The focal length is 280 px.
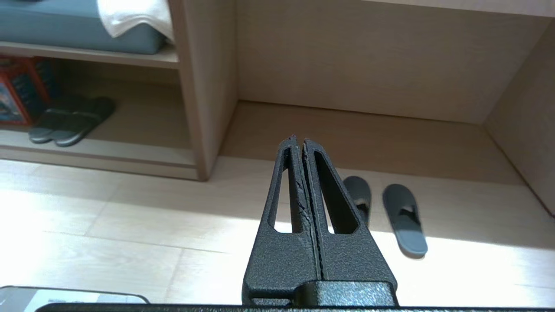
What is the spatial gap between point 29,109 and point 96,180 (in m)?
0.368

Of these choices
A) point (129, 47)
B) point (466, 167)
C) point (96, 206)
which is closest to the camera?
point (129, 47)

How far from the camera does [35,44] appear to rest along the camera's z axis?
0.705 metres

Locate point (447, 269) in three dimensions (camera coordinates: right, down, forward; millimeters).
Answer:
(471, 319, 774)

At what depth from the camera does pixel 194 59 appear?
0.692 meters

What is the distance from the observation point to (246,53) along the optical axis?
1192mm

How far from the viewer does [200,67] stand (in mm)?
749

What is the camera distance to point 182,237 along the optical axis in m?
0.808

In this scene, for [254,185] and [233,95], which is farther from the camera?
[233,95]

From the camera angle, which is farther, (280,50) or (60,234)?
(280,50)

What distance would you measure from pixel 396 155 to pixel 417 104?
0.314 m

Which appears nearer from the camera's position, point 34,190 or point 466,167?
point 34,190

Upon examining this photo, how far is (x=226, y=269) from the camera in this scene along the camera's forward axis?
74.6cm

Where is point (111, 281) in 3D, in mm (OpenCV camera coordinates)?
(-427, 320, 706)

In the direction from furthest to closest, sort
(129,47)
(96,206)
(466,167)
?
1. (466,167)
2. (96,206)
3. (129,47)

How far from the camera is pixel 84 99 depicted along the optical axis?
1118 millimetres

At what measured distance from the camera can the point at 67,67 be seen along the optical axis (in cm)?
119.3

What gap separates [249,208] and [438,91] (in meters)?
0.958

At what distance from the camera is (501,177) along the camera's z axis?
104.6cm

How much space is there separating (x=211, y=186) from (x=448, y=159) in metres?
0.923

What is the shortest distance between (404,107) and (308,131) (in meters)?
0.477

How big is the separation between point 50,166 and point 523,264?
5.046ft

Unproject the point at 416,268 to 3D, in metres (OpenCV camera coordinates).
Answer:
(0.383, 0.315, 0.775)
